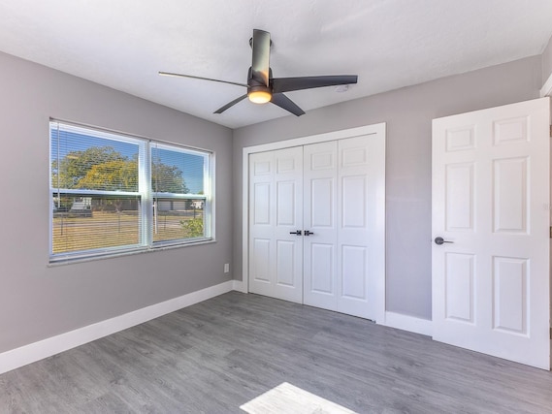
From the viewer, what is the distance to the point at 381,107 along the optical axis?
3.00 metres

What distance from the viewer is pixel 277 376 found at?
2064 mm

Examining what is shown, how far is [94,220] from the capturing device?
2.72 metres

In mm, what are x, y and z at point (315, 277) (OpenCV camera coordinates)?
(515, 926, 3498)

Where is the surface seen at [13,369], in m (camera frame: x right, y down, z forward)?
(-2.12, 1.31, 2.10)

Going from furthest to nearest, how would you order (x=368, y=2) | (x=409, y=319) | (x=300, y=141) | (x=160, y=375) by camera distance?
1. (x=300, y=141)
2. (x=409, y=319)
3. (x=160, y=375)
4. (x=368, y=2)

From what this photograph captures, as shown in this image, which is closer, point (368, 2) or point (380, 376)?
point (368, 2)

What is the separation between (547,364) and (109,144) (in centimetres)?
440

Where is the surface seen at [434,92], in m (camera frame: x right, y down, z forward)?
(1.58, -1.15, 2.71)

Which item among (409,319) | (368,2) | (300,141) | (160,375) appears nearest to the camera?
(368,2)

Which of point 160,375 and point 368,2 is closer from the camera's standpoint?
point 368,2

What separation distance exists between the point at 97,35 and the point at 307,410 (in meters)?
3.00

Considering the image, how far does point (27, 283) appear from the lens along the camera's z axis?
2.21 metres

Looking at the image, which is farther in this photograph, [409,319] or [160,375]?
[409,319]

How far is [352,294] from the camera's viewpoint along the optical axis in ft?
10.5

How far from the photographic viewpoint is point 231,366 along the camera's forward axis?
2.19 metres

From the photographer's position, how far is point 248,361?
7.42 feet

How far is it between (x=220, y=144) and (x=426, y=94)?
2.71m

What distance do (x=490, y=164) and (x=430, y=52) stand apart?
3.57ft

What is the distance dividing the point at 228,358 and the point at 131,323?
1316 mm

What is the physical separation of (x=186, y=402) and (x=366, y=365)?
141 cm

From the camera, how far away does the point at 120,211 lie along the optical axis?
9.60 feet

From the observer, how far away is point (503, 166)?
2.31m
